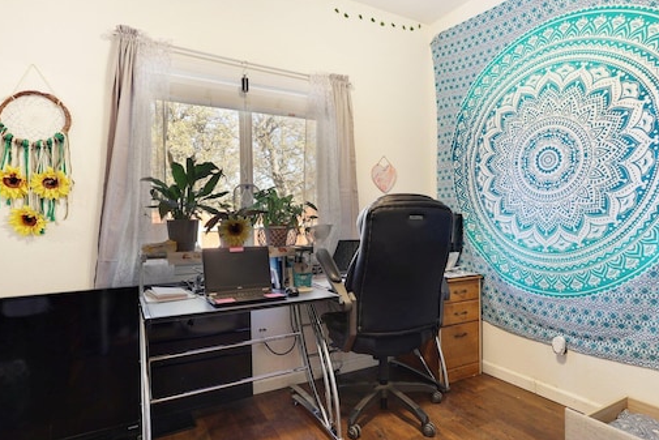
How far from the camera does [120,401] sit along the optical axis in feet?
7.08

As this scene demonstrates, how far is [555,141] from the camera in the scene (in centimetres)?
235

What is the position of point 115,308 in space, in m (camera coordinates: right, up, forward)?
(-1.14, -0.48, 2.15)

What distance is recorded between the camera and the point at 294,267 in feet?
7.47

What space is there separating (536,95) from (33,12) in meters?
2.93

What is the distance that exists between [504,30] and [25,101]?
2955 millimetres

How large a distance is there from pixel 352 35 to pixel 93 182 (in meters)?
2.13

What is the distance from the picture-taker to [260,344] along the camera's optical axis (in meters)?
2.65

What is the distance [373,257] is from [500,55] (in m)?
1.87

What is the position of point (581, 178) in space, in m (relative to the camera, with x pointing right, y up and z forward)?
(1.52, 0.25, 2.21)

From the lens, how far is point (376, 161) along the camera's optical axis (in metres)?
3.16

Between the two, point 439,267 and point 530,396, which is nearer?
point 439,267

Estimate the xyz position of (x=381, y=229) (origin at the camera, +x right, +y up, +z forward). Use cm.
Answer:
(26, -5, 188)

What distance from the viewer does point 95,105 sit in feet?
7.46

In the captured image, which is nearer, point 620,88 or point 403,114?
point 620,88

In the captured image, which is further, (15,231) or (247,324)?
(247,324)

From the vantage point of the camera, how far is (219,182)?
262 cm

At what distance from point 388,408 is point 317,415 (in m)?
0.46

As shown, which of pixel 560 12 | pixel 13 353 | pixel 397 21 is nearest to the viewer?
pixel 13 353

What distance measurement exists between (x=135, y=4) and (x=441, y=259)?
7.57ft

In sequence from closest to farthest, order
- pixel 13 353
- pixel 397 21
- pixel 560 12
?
pixel 13 353 → pixel 560 12 → pixel 397 21

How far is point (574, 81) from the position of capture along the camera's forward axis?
2247 millimetres

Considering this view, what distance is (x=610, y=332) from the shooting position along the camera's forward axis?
206 centimetres
